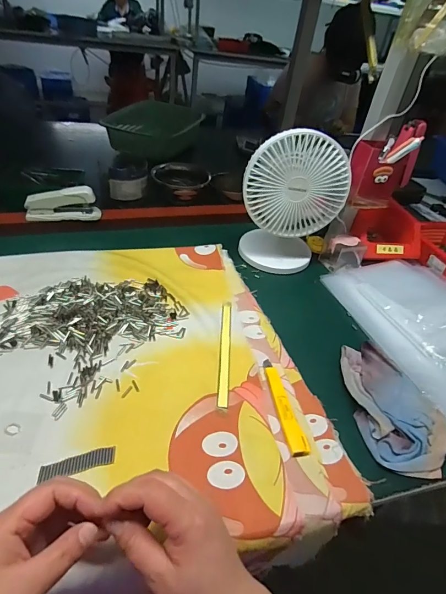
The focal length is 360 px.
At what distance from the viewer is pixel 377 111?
551mm

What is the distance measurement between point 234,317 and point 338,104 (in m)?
1.35

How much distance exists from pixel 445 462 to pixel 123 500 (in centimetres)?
34.8

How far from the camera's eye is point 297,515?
338 millimetres

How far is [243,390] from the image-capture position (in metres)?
0.44

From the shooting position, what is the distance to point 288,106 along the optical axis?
2.720 feet

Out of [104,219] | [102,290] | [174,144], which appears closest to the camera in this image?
[102,290]

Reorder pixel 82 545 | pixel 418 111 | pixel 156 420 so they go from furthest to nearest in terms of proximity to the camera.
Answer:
pixel 418 111 > pixel 156 420 > pixel 82 545

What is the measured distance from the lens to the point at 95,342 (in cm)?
46.9

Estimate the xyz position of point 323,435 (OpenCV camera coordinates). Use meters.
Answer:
(0.113, 0.157, 0.403)

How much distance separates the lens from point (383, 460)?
383mm

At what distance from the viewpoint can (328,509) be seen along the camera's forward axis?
0.35 m

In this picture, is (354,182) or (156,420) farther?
(354,182)

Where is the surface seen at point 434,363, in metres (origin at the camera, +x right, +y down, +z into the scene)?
(0.292, 0.093, 0.495)

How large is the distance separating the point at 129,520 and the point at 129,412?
15.1 cm

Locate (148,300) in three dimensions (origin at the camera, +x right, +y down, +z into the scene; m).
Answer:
(-0.112, 0.005, 0.539)

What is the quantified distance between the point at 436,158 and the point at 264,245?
2.716 feet

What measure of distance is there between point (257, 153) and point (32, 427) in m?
0.46

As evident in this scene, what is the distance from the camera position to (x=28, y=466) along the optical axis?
1.140 ft

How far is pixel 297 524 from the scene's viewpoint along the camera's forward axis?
33.6 centimetres

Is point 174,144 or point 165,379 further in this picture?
point 174,144

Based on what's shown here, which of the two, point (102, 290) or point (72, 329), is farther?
point (102, 290)

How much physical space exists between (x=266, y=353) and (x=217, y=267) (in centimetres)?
20.3
